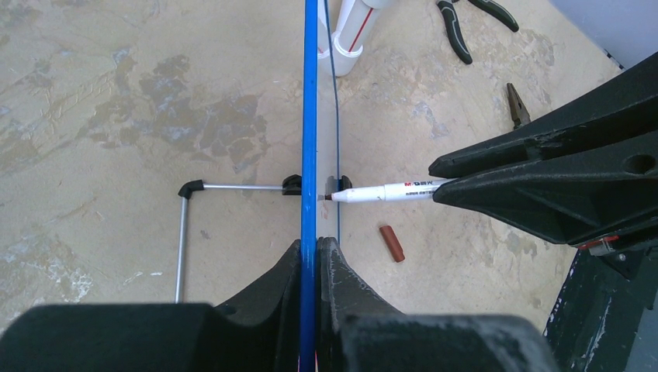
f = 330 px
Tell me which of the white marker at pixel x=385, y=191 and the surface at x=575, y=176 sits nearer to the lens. the surface at x=575, y=176
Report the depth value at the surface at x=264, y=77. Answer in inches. 14.8 inches
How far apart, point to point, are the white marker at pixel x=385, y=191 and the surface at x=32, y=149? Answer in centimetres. 32.5 centimetres
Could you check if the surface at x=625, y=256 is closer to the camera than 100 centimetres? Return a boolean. true
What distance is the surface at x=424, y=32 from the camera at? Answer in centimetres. 45.9 centimetres
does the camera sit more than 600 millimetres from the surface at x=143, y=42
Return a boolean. false
